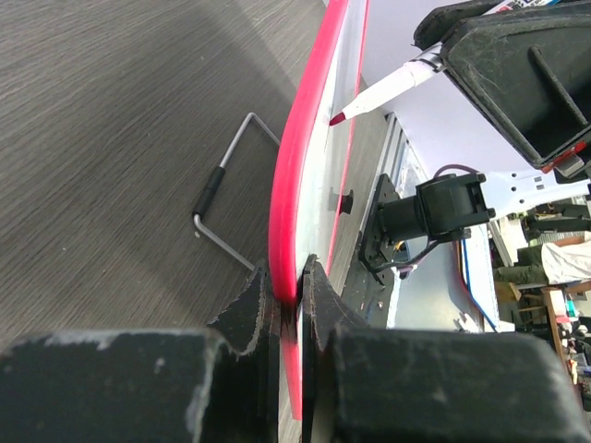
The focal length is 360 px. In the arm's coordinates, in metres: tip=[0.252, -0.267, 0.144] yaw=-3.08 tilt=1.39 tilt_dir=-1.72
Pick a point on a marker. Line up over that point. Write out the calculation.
Marker: pixel (426, 66)
Where the gripper would land: (131, 308)
Error right in the picture ≈ 0.001 m
Error up in the picture ≈ 0.064 m
Picture right, in the arm's axes = (cos(yaw), sin(yaw)) = (cos(-3.08), sin(-3.08)) = (-0.998, -0.062)
Picture up, in the arm's axes = (-sin(yaw), cos(yaw)) = (0.062, -0.998)
Move = error right * picture right + error up * picture up = 0.001 * (-0.998, -0.062) + 0.064 * (0.062, -0.998) = (0.003, -0.064) m
Goal = tip + move = (0.252, -0.267) + (0.003, -0.064) = (0.255, -0.331) m
Distance to move = sqrt(0.003^2 + (-0.064)^2) = 0.064 m
Already lined up (within 0.02 m)? 0.064 >= 0.02, so no
